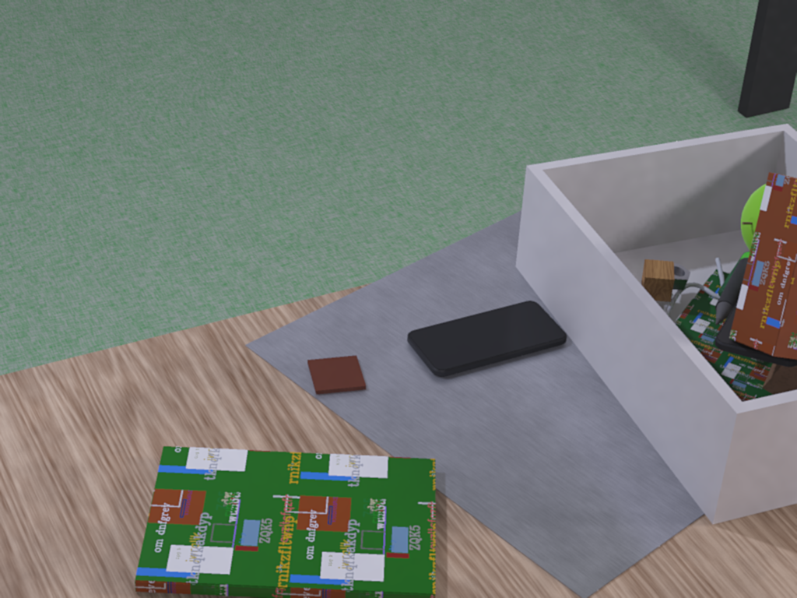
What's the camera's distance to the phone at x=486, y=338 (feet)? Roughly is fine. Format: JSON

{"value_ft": 5}

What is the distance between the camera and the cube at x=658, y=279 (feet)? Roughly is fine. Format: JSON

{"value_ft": 5}

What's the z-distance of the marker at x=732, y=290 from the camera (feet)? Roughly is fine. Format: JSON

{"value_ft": 5}

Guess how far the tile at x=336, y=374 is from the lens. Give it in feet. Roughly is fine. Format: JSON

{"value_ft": 5}

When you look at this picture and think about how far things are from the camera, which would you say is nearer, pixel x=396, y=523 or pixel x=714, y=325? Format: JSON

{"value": "pixel x=396, y=523"}

